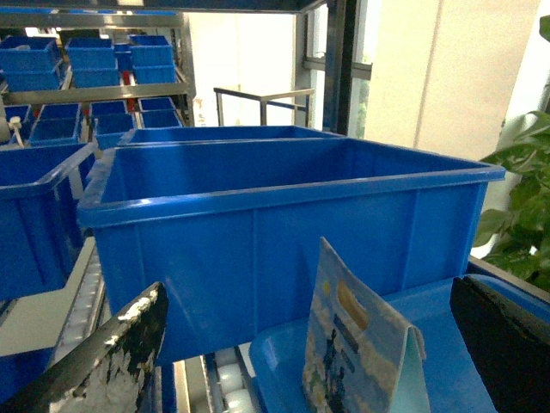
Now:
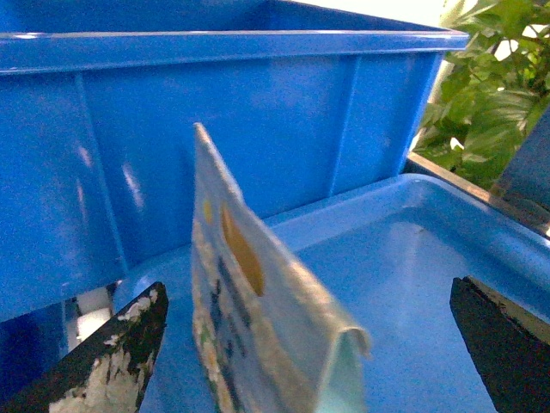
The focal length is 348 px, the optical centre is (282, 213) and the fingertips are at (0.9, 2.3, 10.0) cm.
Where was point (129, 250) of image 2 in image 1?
[259, 319]
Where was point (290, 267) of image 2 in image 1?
[383, 304]
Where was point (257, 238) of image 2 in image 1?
[364, 295]
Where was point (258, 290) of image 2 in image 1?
[363, 326]
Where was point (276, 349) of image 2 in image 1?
[375, 357]
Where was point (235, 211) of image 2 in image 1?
[349, 283]
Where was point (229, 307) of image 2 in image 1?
[341, 345]
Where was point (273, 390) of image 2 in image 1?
[374, 382]
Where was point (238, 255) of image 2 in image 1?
[349, 310]
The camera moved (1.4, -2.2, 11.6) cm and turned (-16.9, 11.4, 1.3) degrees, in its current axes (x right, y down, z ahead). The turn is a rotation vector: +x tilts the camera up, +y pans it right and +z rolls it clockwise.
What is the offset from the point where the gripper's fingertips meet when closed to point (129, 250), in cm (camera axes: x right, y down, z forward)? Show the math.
Match in image 1: (259, 319)
Lens distortion: small
With the camera's turn undone = (259, 319) rotated by (16.9, -11.4, -1.3) degrees = (191, 216)
Shift in x = 191 - 129 = 62 px
Pixels from centre = 191 - 282 = -91 px
Depth = (focal length · move right - pixels from centre · move ahead) / shift = (348 · 1.4 - (-91) · 11.6) / 62 = (487.2 - (-1055.6)) / 62 = 1542.8 / 62 = 24.9 cm
Right of the camera = (x - centre x) · depth / focal length = (129 - 282) · 24.9 / 348 = -10.9 cm
Down from the camera = (y - centre y) · depth / focal length = (250 - 213) · 24.9 / 348 = 2.6 cm
From the fingertips = (right, down, depth) - fingertips = (-10.9, 2.6, 24.9) - (0.9, 2.3, 10.0) = (-11.8, 0.3, 14.9) cm
Between the fingers? no
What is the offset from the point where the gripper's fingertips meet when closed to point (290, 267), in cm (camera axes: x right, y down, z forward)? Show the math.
Match in image 1: (383, 304)
Lens distortion: small
With the camera's turn undone = (383, 304) rotated by (16.9, -11.4, -1.3) degrees = (310, 196)
Shift in y = 196 - 267 = -71 px
Pixels from centre = 196 - 213 = -17 px
Depth = (focal length · move down - pixels from centre · move ahead) / shift = (348 · (-2.2) - (-17) · 11.6) / (-71) = (-765.6 - (-197.2)) / (-71) = -568.4 / (-71) = 8.0 cm
Right of the camera = (x - centre x) · depth / focal length = (290 - 282) · 8.0 / 348 = 0.2 cm
Down from the camera = (y - centre y) · depth / focal length = (267 - 213) · 8.0 / 348 = 1.2 cm
From the fingertips = (right, down, depth) - fingertips = (0.2, 1.2, 8.0) - (0.9, 2.3, 10.0) = (-0.7, -1.1, -2.0) cm
Between the fingers? no
